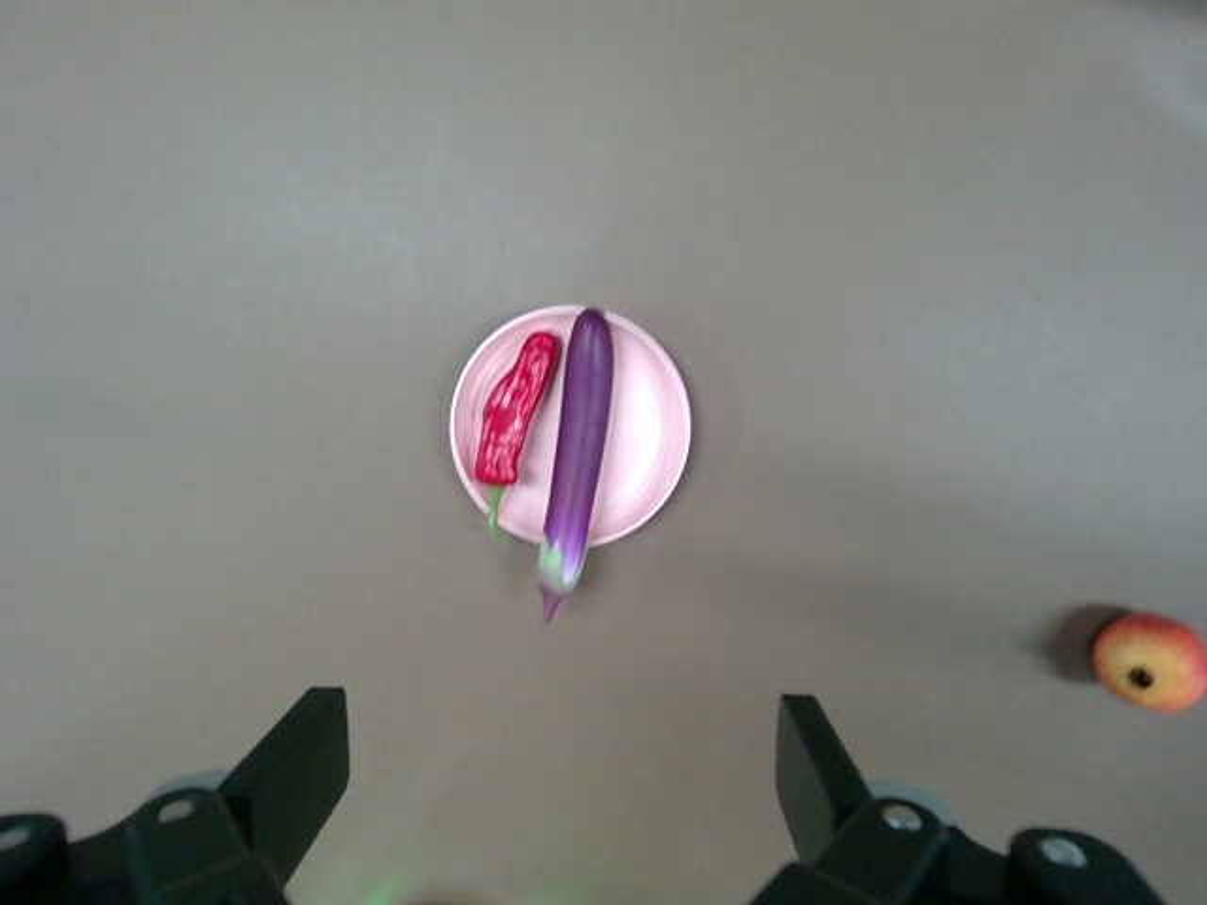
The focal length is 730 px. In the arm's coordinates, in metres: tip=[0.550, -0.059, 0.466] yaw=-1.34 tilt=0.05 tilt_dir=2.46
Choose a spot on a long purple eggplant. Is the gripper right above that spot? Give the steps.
Long purple eggplant: at (589, 353)
Where the gripper would land: (621, 468)
Gap right in the picture ~ -0.022 m
Gap up in the picture ~ 0.096 m
Picture right, in the arm's axes = (cos(yaw), sin(yaw)) = (cos(-1.34), sin(-1.34)) = (0.229, -0.973)
Picture up, in the arm's axes = (-sin(yaw), cos(yaw)) = (0.973, 0.229)
Move = gap right * picture right + gap up * picture up = -0.022 * (0.229, -0.973) + 0.096 * (0.973, 0.229) = (0.088, 0.043) m
Goal = tip + move = (0.550, -0.059) + (0.088, 0.043) = (0.638, -0.016) m
Distance to move = sqrt(0.088**2 + 0.043**2) = 0.098 m
Lined up (within 0.02 m)? 0.098 >= 0.02, so no
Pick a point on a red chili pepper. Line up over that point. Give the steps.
Red chili pepper: at (517, 394)
Where the gripper would land: (621, 468)
Gap right in the picture ~ -0.082 m
Gap up in the picture ~ 0.065 m
Picture right, in the arm's axes = (cos(yaw), sin(yaw)) = (cos(-1.34), sin(-1.34)) = (0.229, -0.973)
Picture up, in the arm's axes = (-sin(yaw), cos(yaw)) = (0.973, 0.229)
Move = gap right * picture right + gap up * picture up = -0.082 * (0.229, -0.973) + 0.065 * (0.973, 0.229) = (0.044, 0.095) m
Goal = tip + move = (0.550, -0.059) + (0.044, 0.095) = (0.594, 0.036) m
Distance to move = sqrt(0.044**2 + 0.095**2) = 0.105 m
Already lined up (within 0.02 m)? 0.105 >= 0.02, so no
